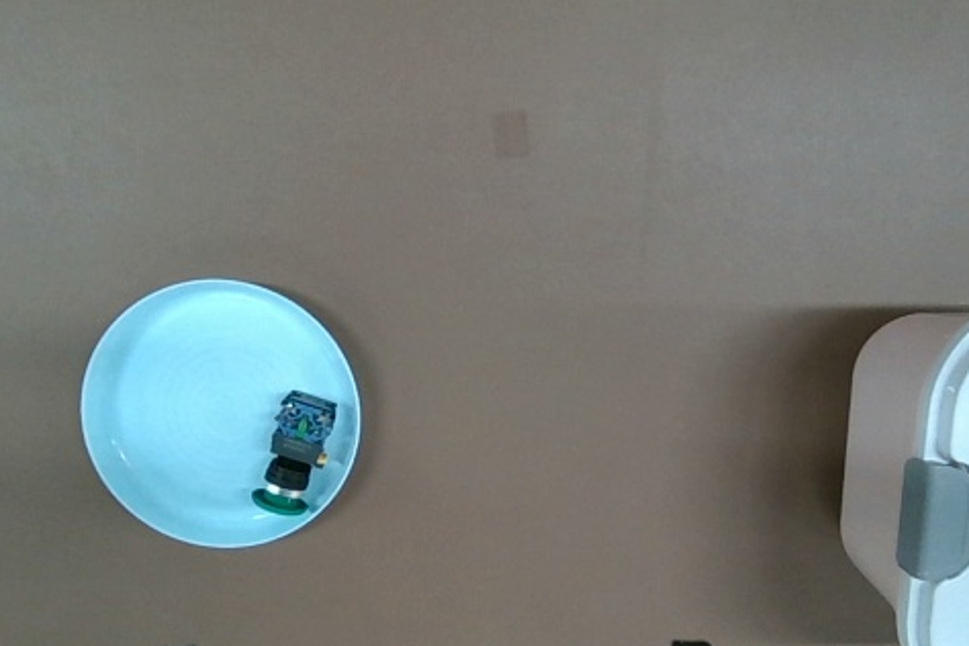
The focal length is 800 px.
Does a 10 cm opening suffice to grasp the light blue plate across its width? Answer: no
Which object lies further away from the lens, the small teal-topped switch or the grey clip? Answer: the small teal-topped switch
